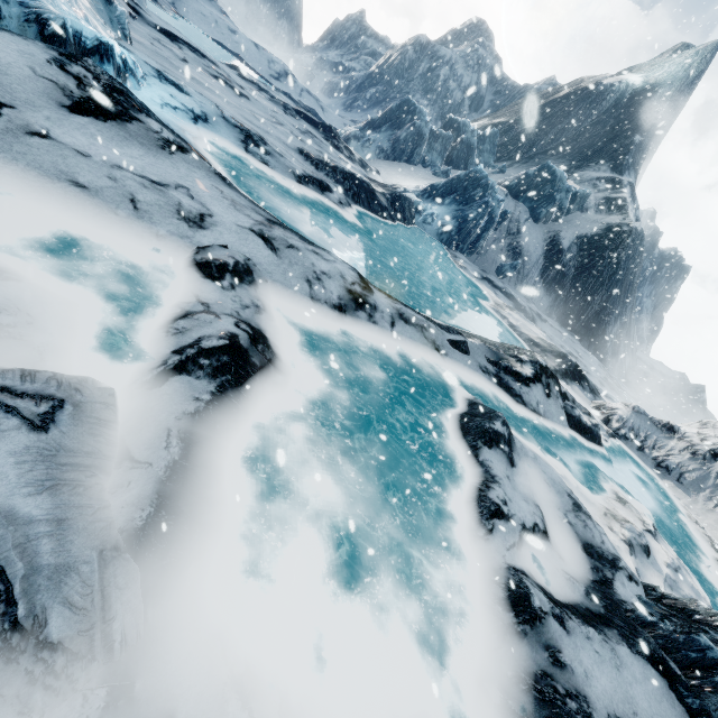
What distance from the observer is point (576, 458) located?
9680mm

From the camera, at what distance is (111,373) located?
3379 millimetres

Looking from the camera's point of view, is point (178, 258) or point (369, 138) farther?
point (369, 138)

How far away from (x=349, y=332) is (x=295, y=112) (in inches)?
1000

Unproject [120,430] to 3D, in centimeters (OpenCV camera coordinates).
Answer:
(-195, 58, 294)

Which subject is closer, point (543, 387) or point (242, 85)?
point (543, 387)

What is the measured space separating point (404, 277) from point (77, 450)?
1210cm

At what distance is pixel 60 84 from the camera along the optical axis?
18.4 feet

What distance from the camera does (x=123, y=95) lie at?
21.5ft

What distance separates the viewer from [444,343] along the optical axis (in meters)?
8.95

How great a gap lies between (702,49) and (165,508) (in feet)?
239

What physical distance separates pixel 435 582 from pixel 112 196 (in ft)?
21.1

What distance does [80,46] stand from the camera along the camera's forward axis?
25.6 feet

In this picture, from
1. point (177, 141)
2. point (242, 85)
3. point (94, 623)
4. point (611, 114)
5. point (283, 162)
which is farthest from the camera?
point (611, 114)

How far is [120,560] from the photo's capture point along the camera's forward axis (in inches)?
88.7

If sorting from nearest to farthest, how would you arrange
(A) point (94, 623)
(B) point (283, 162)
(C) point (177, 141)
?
1. (A) point (94, 623)
2. (C) point (177, 141)
3. (B) point (283, 162)

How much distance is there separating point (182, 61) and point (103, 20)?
17.2 ft

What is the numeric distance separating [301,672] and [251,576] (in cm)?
74

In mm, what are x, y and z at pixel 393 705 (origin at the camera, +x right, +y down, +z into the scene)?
(262, 2646, 2744)

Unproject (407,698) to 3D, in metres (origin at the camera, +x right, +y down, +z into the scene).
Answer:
(0.39, 2.70, 2.86)

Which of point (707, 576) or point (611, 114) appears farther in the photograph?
point (611, 114)

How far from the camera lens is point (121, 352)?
361 cm

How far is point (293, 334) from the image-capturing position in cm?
558
